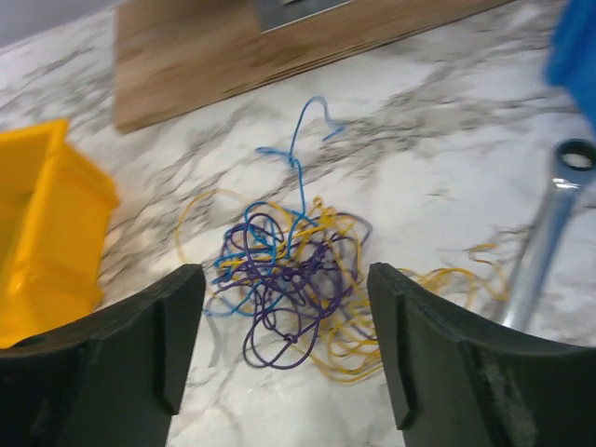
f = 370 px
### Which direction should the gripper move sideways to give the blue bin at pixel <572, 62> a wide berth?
left

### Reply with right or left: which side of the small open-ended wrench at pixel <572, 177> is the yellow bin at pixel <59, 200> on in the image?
left

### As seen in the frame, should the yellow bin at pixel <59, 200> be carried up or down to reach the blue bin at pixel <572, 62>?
up

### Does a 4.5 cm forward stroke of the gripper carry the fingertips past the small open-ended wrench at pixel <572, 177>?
nope

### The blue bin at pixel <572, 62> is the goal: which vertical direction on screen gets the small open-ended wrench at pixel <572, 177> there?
up

